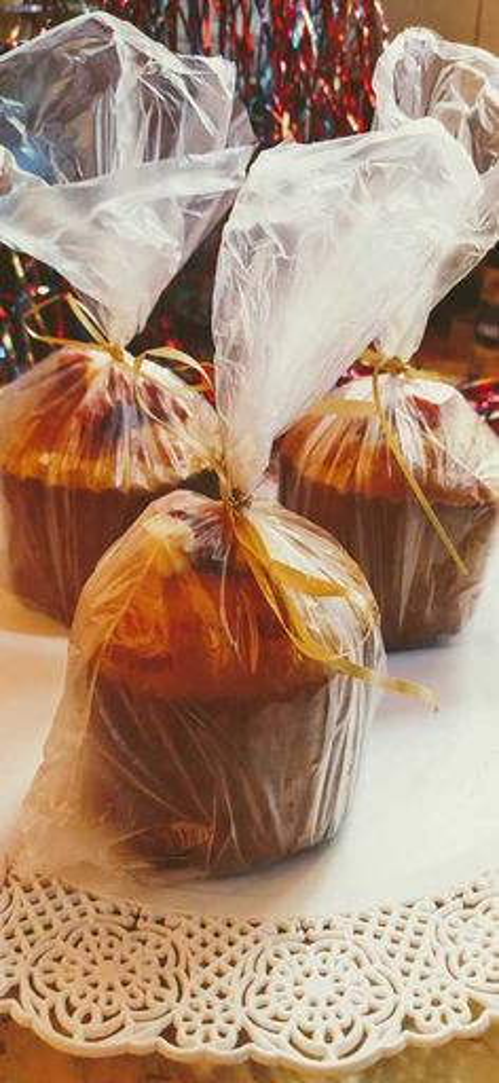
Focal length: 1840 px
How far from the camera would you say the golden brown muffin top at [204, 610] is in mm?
~497 mm.
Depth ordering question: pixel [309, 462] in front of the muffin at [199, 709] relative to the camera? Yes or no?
No.
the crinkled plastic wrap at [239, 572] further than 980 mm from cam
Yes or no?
No.
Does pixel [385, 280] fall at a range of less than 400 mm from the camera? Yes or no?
No.
